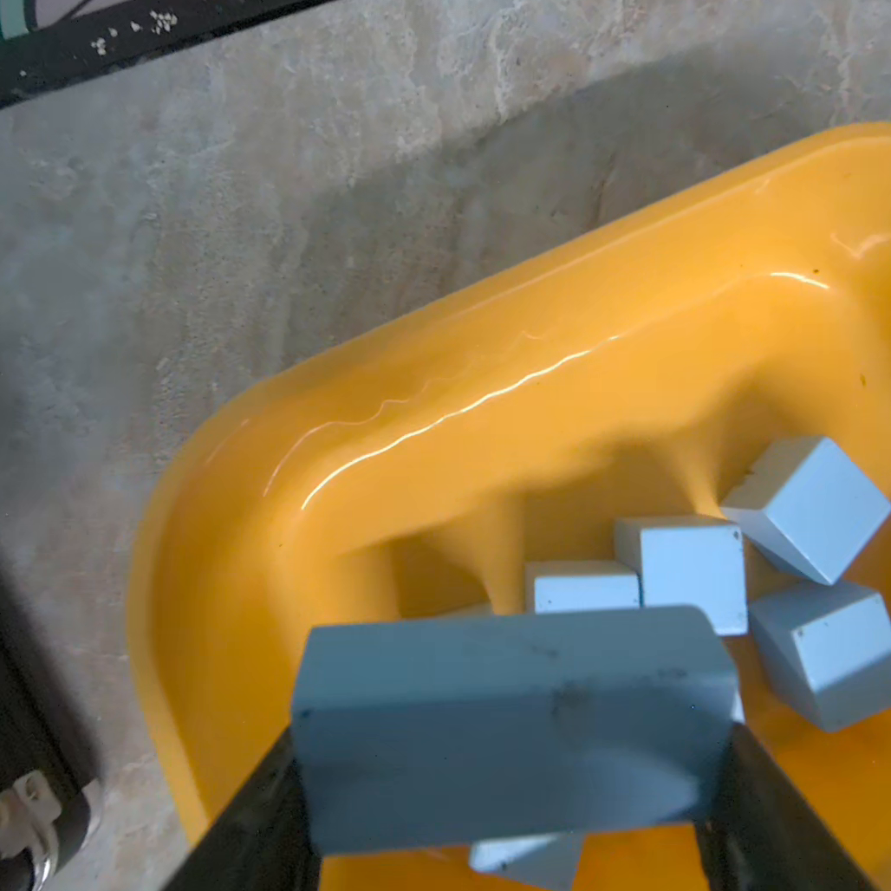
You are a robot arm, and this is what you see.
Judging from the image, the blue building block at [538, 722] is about 0.060 meters long.
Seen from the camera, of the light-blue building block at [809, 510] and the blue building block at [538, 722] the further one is the light-blue building block.
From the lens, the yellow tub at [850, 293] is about 0.210 meters away.
